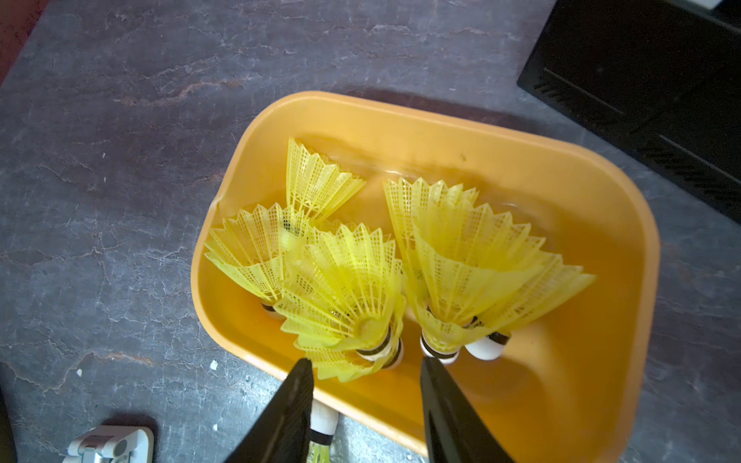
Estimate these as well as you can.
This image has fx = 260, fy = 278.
In a list sorted by decreasing x-coordinate, would an object exactly at the image centre come after or before the shallow orange-yellow plastic storage box located at column 554, row 397? after
If only the right half of the picture were blacked out, would the shallow orange-yellow plastic storage box located at column 554, row 397 be mostly blacked out too? yes
